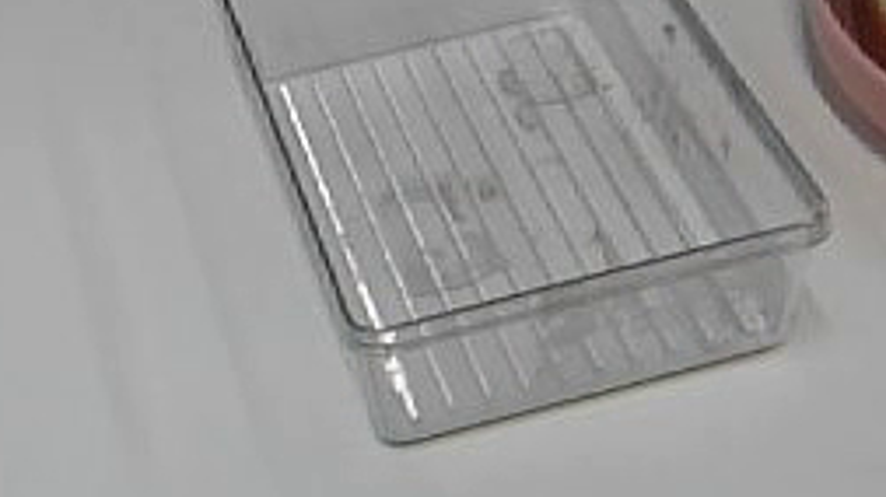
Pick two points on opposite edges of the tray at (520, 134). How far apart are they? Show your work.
Physical size ≈ 13.9 cm
Opposite edges: (299, 213), (734, 68)
Size in pixels = √((734 − 299)² + (213 − 68)²) = 459 px
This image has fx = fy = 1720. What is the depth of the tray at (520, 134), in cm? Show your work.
Depth = focal length × physical size / size in pixels = 1720 × 13.9 / 459 = 52.1 cm
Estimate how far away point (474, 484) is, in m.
0.46
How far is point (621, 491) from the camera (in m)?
0.46
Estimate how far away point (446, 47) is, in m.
0.59
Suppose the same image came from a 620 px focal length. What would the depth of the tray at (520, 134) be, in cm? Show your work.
Depth = focal length × physical size / size in pixels = 620 × 13.9 / 459 = 18.8 cm
